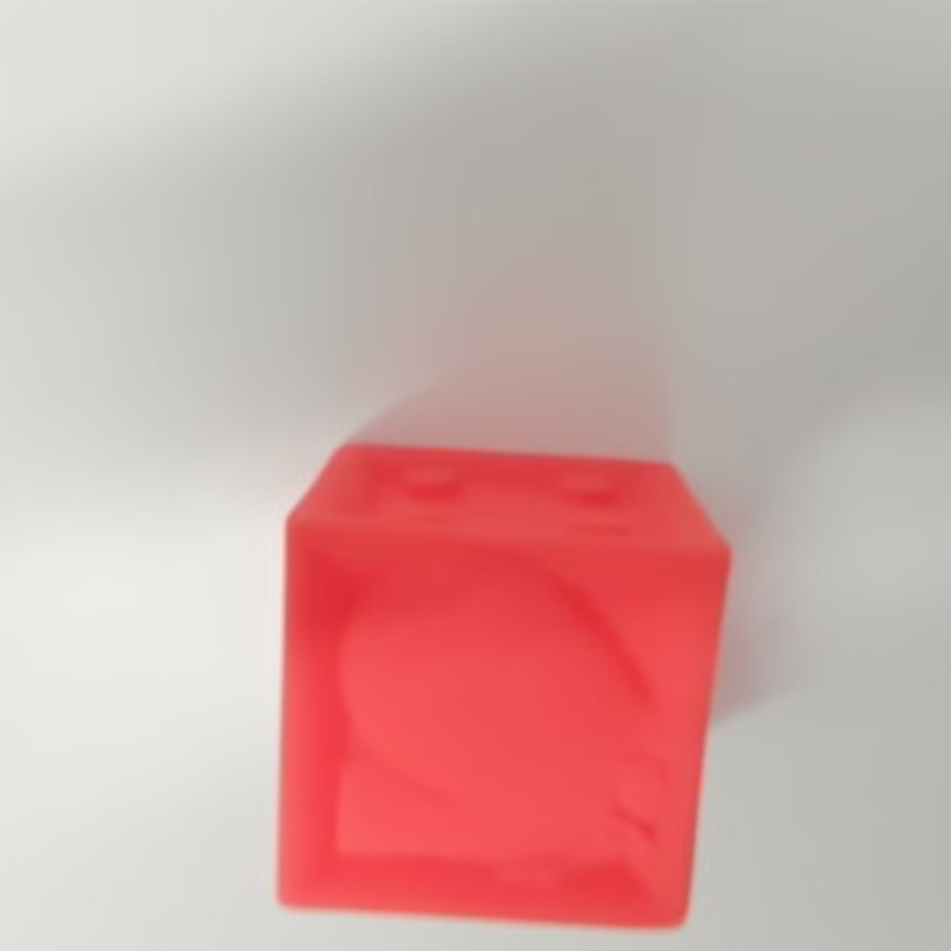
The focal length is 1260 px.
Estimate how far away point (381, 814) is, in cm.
16.5
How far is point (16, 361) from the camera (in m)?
0.20
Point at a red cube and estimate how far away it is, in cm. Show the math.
Pixel: (506, 614)
Edge pixels: (287, 671), (709, 698)
Apparent span = sqrt((709 - 287)^2 + (698 - 671)^2) = 423 px
True span: about 5.3 cm
Distance from the camera = focal length * true span / apparent span = 1260 * 5.3 / 423 = 15.8 cm
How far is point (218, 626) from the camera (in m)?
0.21
